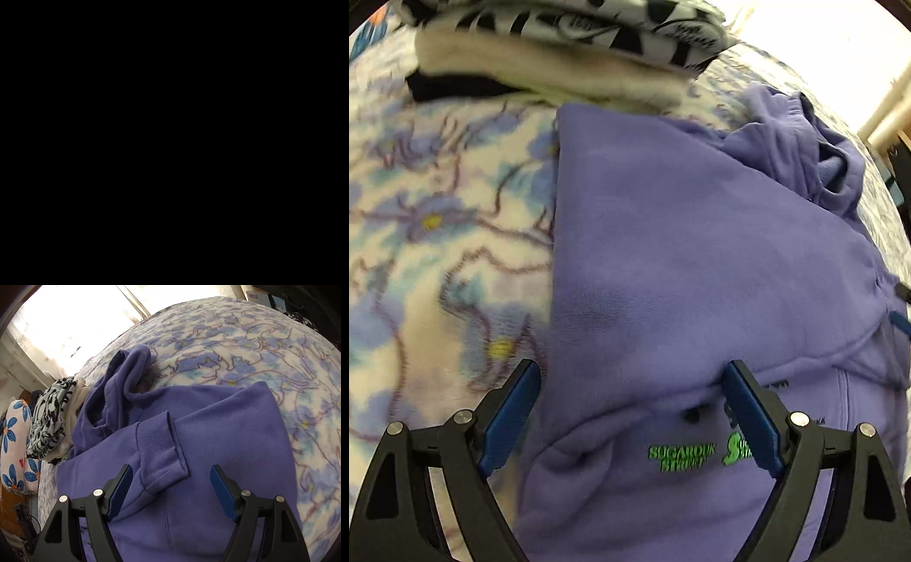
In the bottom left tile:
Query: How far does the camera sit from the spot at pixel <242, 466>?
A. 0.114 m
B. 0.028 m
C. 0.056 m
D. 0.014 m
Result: A.
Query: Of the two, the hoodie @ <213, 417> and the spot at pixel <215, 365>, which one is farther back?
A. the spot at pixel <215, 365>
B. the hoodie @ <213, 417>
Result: A.
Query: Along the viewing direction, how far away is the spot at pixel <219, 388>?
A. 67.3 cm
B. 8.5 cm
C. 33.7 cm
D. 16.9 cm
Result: D.
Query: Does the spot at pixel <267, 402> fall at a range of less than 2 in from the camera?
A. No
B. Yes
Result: A.
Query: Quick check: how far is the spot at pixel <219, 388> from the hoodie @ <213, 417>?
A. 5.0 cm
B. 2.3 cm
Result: A.
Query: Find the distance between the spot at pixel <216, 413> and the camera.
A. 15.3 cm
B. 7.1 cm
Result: A.
